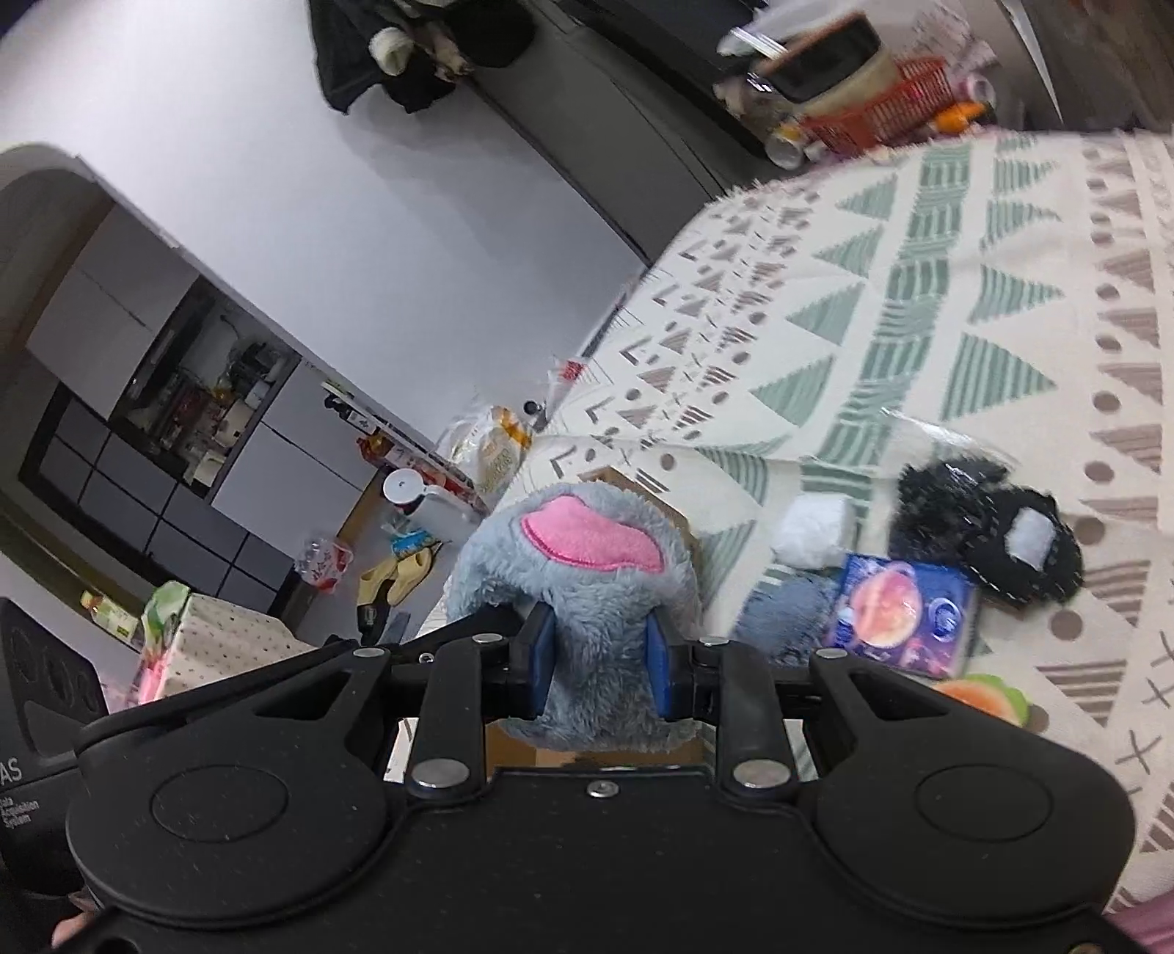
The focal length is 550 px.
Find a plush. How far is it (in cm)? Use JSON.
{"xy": [593, 551], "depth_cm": 14.4}
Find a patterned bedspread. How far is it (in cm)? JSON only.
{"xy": [988, 286], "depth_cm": 30.4}
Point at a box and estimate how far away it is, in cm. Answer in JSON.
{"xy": [899, 614], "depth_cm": 22.9}
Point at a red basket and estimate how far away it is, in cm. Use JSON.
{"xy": [923, 91], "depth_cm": 43.7}
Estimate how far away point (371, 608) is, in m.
1.783
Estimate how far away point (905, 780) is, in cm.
5.0
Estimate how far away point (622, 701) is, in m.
0.137
